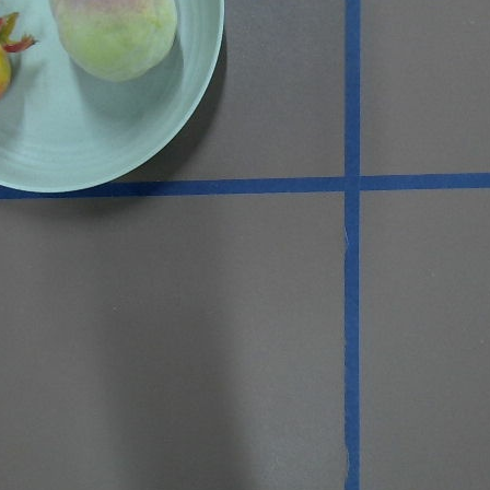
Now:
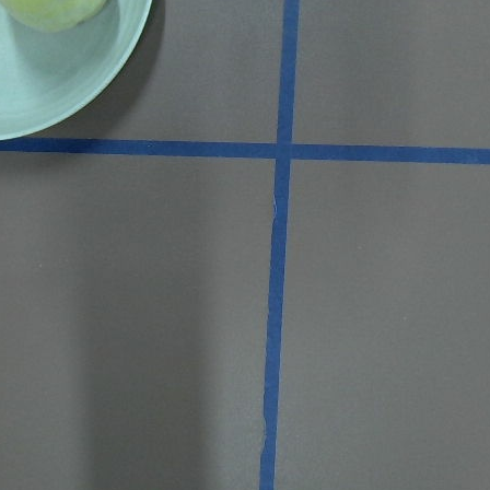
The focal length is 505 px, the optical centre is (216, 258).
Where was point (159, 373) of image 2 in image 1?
[238, 408]
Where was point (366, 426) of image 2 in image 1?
[449, 450]
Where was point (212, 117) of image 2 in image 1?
[279, 154]
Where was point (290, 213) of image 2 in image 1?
[361, 244]
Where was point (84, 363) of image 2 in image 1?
[163, 402]
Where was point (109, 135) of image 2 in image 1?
[177, 176]
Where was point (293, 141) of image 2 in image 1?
[361, 173]
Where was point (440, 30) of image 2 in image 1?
out of view
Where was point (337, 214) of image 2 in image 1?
[409, 243]
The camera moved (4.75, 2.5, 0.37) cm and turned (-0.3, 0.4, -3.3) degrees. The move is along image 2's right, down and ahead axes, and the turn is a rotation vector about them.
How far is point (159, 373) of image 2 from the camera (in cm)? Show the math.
In image 1: (238, 408)
Lens distortion: small
Corrected for the turn = (238, 408) rotated by (0.3, -0.4, 3.3) degrees = (226, 406)
Disparity in x = 226 - 159 = 67 px
Pixels from centre = 226 - 216 = 10 px
Depth = (focal length · move right - pixels from centre · move ahead) / disparity = (505 · 4.75 - 10 · 0.37) / 67 = (2398.75 - 3.7) / 67 = 2395.05 / 67 = 35.7 cm
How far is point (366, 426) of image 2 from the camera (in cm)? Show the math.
In image 1: (449, 450)
Lens distortion: small
Corrected for the turn = (449, 450) rotated by (0.3, -0.4, 3.3) degrees = (433, 459)
Disparity in x = 433 - 366 = 67 px
Pixels from centre = 433 - 216 = 217 px
Depth = (focal length · move right - pixels from centre · move ahead) / disparity = (505 · 4.75 - 217 · 0.37) / 67 = (2398.75 - 80.29) / 67 = 2318.46 / 67 = 34.6 cm
